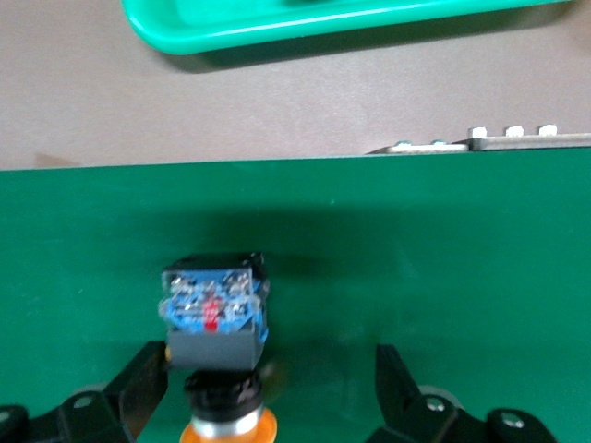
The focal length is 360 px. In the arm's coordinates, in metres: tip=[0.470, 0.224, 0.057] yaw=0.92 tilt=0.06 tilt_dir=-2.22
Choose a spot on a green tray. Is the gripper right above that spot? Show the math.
Green tray: at (177, 27)
Spot straight below the gripper: (274, 353)
Error right in the image ~ -0.055 m
Error up in the image ~ 0.162 m
Image right, in the arm's axes = (cos(yaw), sin(yaw)) = (cos(0.92), sin(0.92)) = (0.606, 0.796)
Image up, in the arm's axes = (-sin(yaw), cos(yaw)) = (-0.796, 0.606)
Move = error right * image right + error up * image up = -0.055 * (0.606, 0.796) + 0.162 * (-0.796, 0.606) = (-0.162, 0.054) m
Target = tip + move = (0.470, 0.224) + (-0.162, 0.054) = (0.308, 0.278) m
Distance to move = sqrt((-0.162)**2 + 0.054**2) = 0.171 m
Lined up (within 0.02 m)? 0.171 >= 0.02, so no
